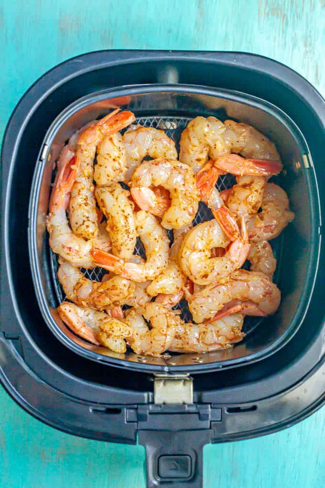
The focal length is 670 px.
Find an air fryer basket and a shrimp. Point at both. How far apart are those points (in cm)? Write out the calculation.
Air fryer basket: pixel (173, 122), depth ≈ 54.7 cm
Shrimp: pixel (86, 172), depth ≈ 51.5 cm
Difference across the image ≈ 8.1 cm
Depth difference = 54.7 − 51.5 = 3.2 cm
Straight-line distance = √(difference across the image² + depth difference²) = √(8.1² + 3.2²) = 8.7 cm
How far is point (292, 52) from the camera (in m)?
0.544
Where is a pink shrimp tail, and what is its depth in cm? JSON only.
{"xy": [247, 165], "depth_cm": 51.9}
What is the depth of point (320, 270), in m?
0.498
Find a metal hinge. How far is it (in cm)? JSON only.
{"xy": [173, 389], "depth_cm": 47.1}
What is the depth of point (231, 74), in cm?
49.4
